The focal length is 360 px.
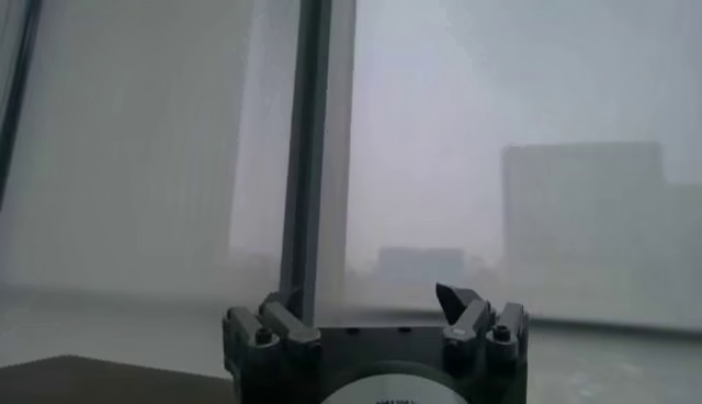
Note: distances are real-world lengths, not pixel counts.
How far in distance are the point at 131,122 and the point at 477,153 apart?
3.554 ft

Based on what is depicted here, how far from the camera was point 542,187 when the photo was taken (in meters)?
0.860

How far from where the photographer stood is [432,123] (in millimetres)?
963

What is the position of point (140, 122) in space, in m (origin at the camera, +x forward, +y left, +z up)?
(1.163, 0.691, 0.278)

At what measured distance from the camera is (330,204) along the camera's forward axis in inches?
38.95

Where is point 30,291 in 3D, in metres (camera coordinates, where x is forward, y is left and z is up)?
(1.149, 1.041, -0.267)

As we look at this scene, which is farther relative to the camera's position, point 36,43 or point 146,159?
point 36,43

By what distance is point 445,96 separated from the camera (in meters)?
0.968

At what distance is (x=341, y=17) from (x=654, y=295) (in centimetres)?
106.0

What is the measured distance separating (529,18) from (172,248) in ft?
3.890

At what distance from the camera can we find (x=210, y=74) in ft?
3.715

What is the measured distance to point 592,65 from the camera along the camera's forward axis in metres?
0.895

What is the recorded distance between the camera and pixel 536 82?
0.920 meters

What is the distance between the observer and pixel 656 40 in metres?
0.866

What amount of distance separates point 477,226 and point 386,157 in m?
0.296

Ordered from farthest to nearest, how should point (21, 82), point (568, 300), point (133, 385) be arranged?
point (21, 82) > point (568, 300) > point (133, 385)

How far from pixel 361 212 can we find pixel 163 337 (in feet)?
2.149

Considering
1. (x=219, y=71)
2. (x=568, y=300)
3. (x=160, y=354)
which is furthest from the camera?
(x=219, y=71)

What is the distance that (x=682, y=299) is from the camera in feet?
2.390

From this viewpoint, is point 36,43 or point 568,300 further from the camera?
point 36,43

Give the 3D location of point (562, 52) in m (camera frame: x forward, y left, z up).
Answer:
(0.917, -0.533, 0.399)

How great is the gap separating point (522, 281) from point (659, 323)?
26.4 centimetres

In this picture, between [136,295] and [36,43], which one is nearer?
[136,295]
